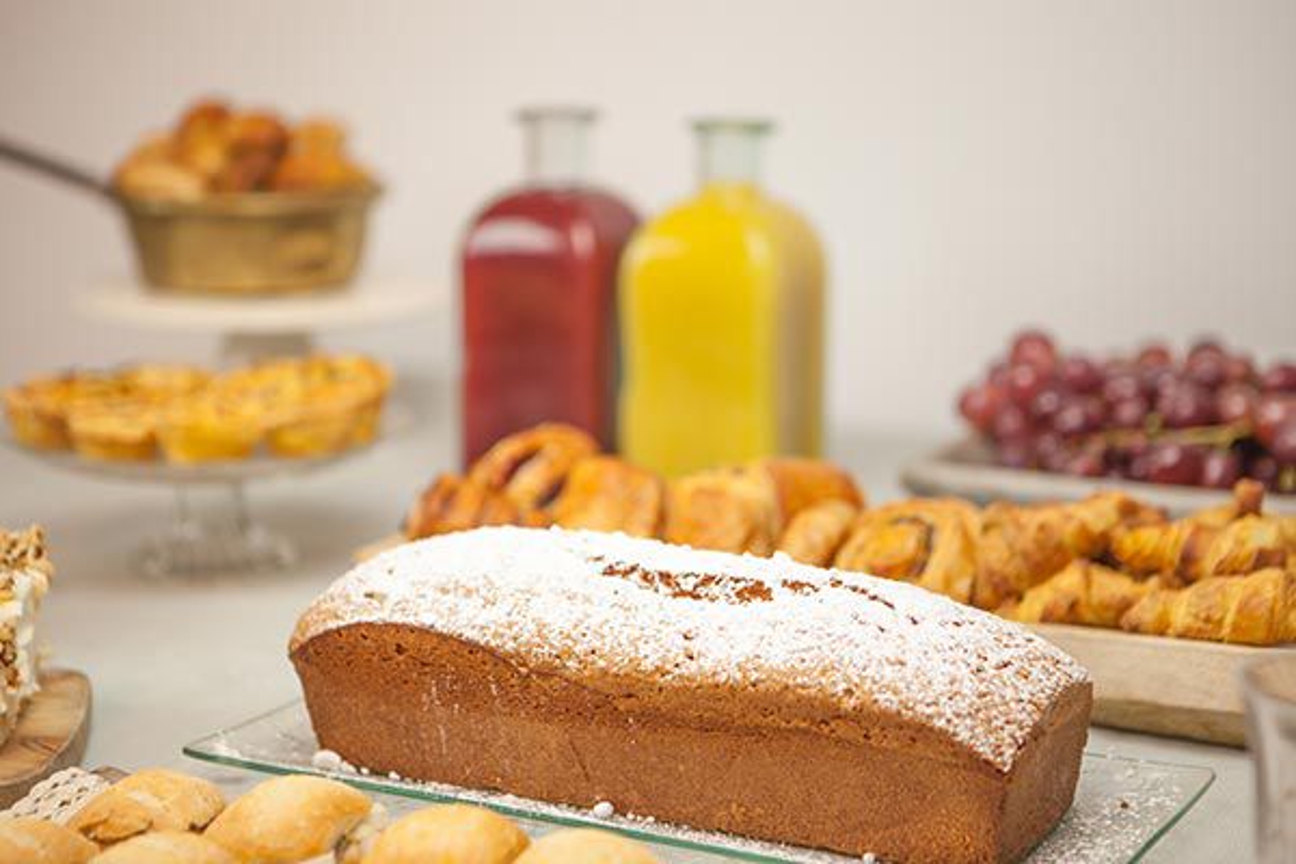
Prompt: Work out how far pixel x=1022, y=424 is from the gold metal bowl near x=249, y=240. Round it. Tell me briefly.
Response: They're about 2 ft apart.

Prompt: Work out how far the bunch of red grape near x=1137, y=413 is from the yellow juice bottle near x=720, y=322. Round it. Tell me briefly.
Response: They're about 1 ft apart.

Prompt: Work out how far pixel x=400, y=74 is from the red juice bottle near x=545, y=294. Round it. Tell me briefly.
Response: They're about 2 ft apart.

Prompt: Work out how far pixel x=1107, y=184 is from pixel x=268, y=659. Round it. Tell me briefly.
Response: They're about 3 ft apart.

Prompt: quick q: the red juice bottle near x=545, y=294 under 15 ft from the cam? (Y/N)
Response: Y

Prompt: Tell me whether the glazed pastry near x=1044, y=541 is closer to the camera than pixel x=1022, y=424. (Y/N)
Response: Y

